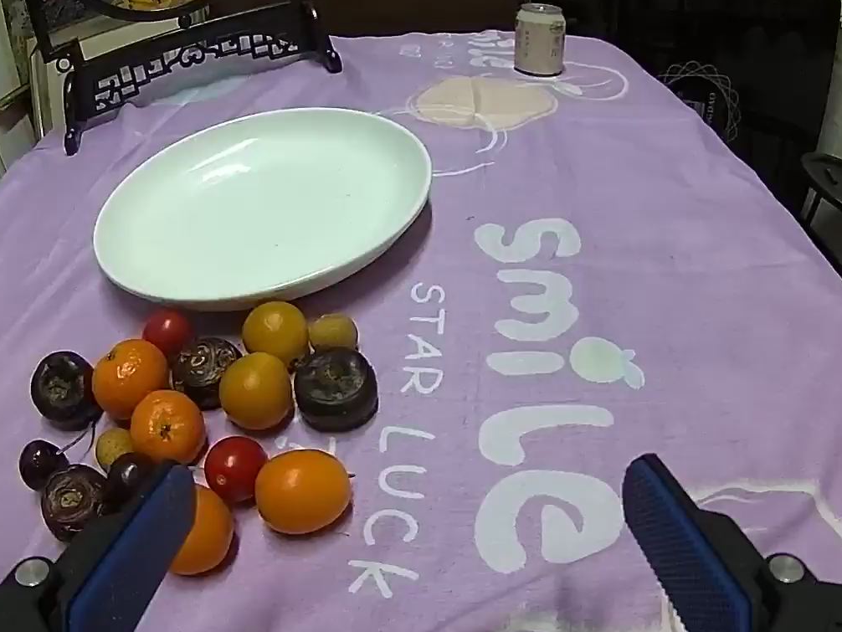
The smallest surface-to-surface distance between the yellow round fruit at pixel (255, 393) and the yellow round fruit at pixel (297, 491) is 0.032 metres.
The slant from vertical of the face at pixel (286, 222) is 87°.
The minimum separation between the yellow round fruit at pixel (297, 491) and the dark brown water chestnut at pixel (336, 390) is 0.030 metres.
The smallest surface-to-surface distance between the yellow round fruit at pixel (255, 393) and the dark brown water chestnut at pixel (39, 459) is 0.092 metres.
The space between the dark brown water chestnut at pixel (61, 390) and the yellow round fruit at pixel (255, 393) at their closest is 0.082 metres.
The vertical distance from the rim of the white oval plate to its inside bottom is 0.028 metres.
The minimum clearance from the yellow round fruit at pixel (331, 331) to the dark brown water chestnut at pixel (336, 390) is 0.009 metres.
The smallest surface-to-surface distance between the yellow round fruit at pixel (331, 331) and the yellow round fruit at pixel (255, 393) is 0.025 metres.
